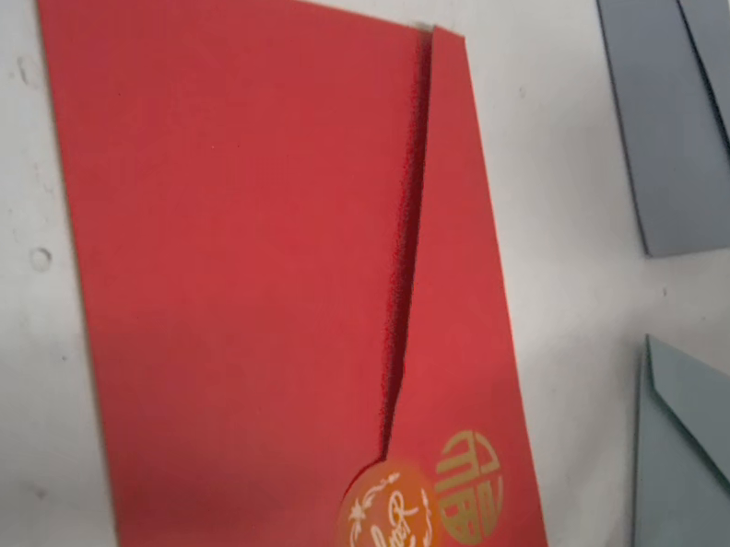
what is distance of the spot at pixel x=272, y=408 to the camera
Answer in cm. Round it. Its depth is about 13 centimeters.
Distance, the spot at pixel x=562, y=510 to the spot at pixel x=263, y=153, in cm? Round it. They're about 13 centimeters apart.
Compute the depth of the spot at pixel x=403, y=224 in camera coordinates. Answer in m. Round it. 0.16 meters from the camera.
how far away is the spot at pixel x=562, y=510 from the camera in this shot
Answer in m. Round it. I'd estimate 0.18 meters.
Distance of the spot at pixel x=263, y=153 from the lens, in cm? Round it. It's roughly 14 centimeters from the lens.
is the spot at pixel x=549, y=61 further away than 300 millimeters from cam No.
